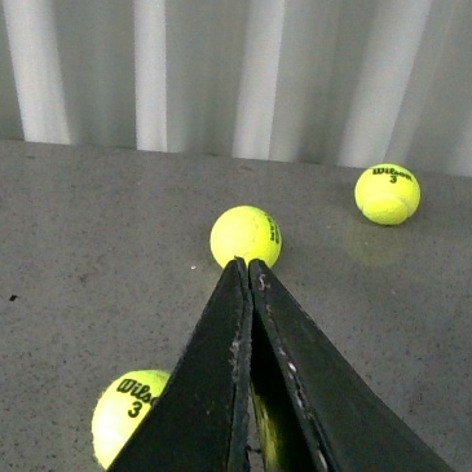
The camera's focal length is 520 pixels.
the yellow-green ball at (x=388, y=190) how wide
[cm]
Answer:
The yellow-green ball at (x=388, y=190): about 6.7 centimetres.
